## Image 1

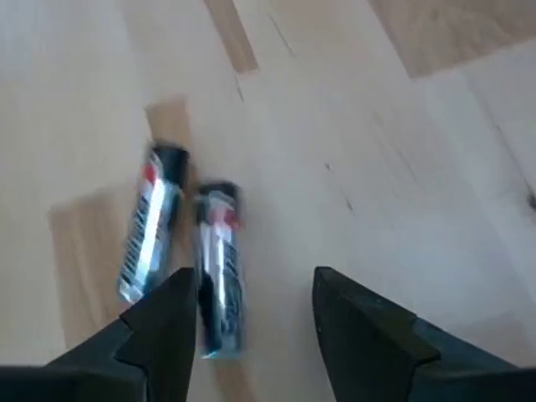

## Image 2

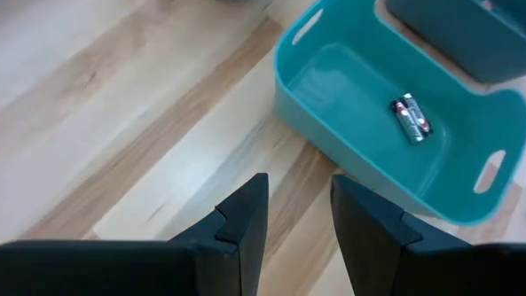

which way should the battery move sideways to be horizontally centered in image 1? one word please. right
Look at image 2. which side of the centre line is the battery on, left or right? right
